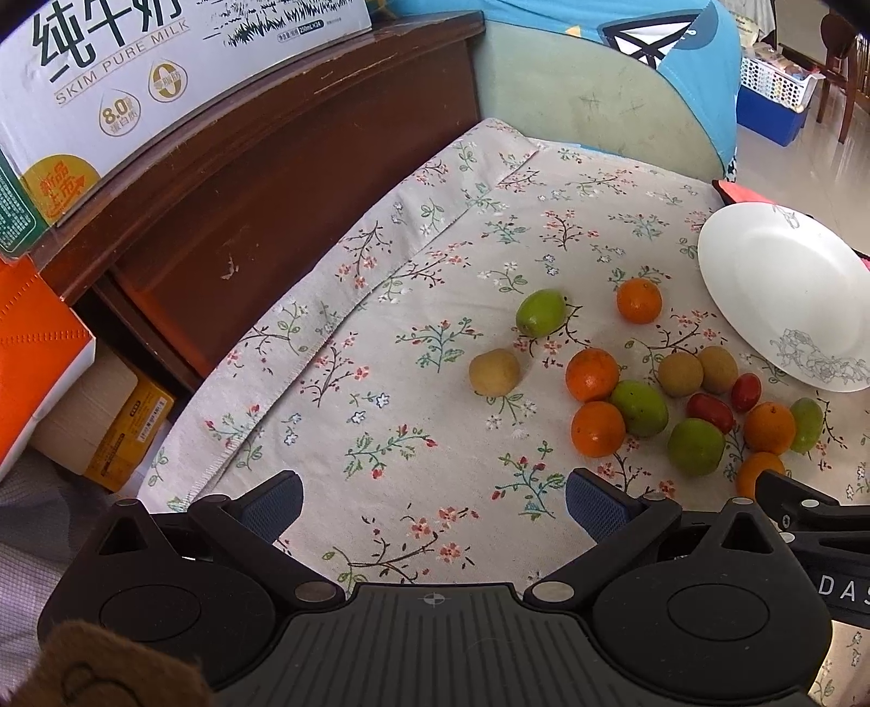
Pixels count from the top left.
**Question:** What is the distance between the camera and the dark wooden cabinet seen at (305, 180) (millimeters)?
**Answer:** 266

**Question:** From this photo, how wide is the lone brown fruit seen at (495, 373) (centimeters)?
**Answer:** 3.2

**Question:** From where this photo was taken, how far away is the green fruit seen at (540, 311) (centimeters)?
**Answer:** 24.6

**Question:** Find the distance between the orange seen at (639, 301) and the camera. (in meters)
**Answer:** 0.236

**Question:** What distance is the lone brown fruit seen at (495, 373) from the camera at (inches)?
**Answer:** 8.9

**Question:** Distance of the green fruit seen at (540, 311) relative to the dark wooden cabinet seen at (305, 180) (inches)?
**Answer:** 7.6

